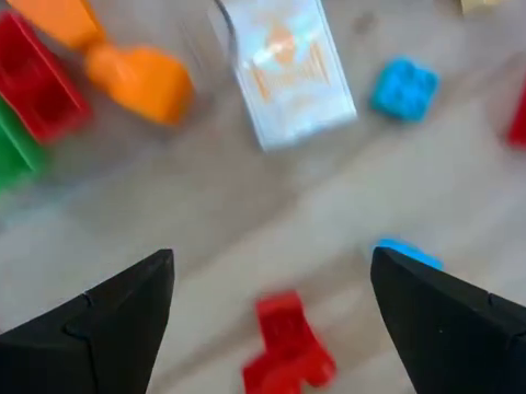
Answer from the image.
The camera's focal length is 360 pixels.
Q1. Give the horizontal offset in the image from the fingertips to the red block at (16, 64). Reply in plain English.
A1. The left/right displacement of the red block at (16, 64) relative to the tool tip is 5.3 inches to the left.

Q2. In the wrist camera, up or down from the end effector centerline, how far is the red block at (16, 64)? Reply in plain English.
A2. Relative to where the jaws point in the wrist view, the red block at (16, 64) is 2.4 inches up.

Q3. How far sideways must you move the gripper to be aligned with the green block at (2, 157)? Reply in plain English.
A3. Seen from the wrist camera, the green block at (2, 157) is offset from the fingertips by 5.8 inches to the left.

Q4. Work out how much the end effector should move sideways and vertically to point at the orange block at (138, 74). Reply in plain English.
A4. Along its own axes, the gripper should go toward the orange block at (138, 74) by 2.4 inches to the left and 2.1 inches up.

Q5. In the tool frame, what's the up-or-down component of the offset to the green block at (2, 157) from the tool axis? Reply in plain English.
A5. The up/down offset of the green block at (2, 157) from the tool axis, in the gripper's own frame, is 0.4 inches up.

